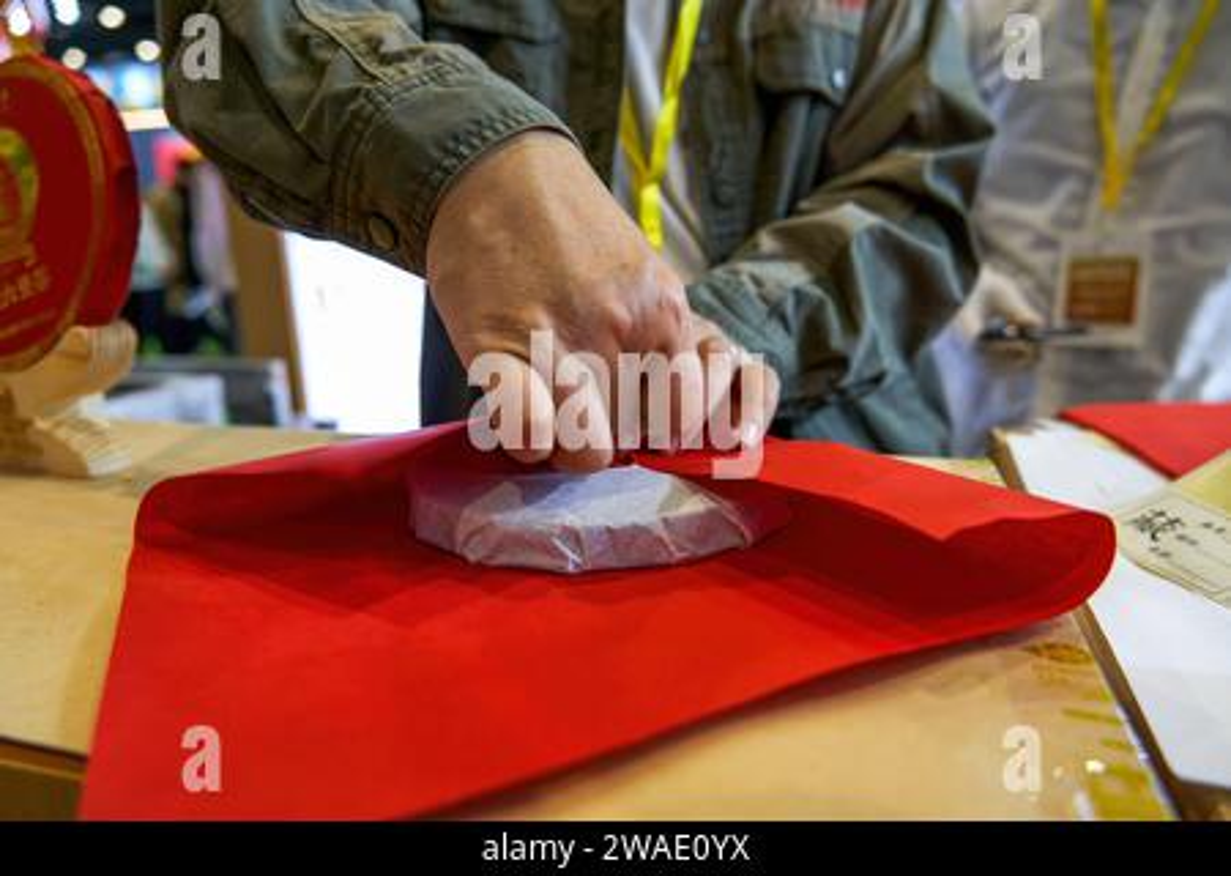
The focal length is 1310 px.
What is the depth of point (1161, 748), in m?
0.427
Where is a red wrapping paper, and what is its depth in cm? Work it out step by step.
Position in the image: (510, 644)
Edge pixels: (108, 685), (1109, 546)
Size in the image = √((1109 - 108)² + (685 - 546)²) = 1011 px
Real size ≈ 37.0 cm
Distance = focal length · real size / size in the image = 1310 · 37.0 / 1011 = 47.9 cm
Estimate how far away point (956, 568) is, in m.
0.513
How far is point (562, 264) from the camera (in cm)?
52.4
